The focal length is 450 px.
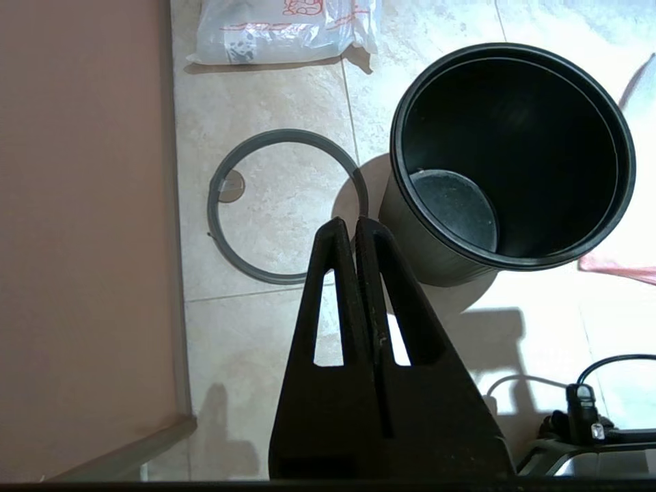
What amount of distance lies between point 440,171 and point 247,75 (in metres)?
0.39

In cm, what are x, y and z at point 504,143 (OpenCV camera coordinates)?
(25.2, -14.6, 64.3)

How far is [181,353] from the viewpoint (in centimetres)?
62.6

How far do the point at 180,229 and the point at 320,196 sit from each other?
0.24 metres

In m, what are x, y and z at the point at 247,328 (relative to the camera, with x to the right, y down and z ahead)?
(-0.122, 0.125, 0.667)

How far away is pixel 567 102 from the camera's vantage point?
0.52 m

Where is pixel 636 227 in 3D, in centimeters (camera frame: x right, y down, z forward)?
(51.4, -3.1, 75.1)

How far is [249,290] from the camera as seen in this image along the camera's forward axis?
0.68 meters

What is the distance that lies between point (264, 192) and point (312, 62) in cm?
27.7

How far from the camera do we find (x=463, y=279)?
2.095ft

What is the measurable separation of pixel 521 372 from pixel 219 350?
0.47m

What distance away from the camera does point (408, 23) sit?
84.1cm

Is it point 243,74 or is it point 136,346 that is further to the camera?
point 243,74

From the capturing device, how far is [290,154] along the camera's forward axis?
773mm

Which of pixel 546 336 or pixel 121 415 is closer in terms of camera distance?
pixel 121 415

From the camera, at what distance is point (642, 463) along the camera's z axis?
42.0 cm

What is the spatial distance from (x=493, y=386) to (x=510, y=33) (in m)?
0.64

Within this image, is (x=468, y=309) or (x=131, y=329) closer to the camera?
(x=131, y=329)

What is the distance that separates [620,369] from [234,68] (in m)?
0.82

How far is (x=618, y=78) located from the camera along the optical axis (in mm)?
826

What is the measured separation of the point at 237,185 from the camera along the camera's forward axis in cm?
74.5
